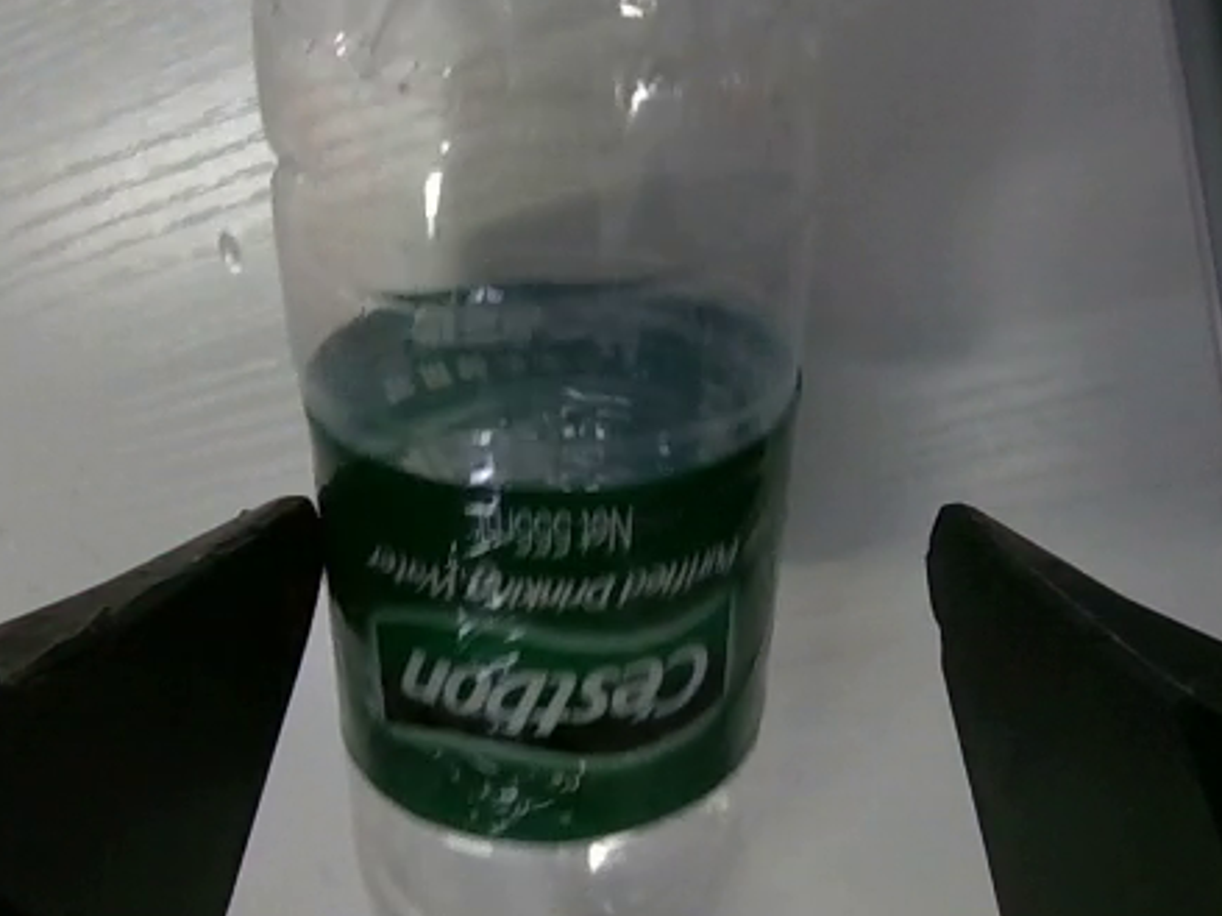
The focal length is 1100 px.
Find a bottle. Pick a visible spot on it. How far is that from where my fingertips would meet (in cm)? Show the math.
Where the fingertips would meet: pixel (619, 528), depth ≈ 14.9 cm
Bottle: pixel (535, 59), depth ≈ 14.4 cm
Ahead = object depth - fingertip depth = 14.4 - 14.9 = -0.5 cm
Right of the fingertips ≈ -1.1 cm
Down from the fingertips ≈ -6.2 cm
Distance = sqrt(ahead^2 + right^2 + down^2) = sqrt((-0.5)^2 + (-1.1)^2 + (-6.2)^2) = 6.3 cm
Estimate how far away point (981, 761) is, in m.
0.125
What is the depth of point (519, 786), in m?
0.132
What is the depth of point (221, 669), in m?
0.117
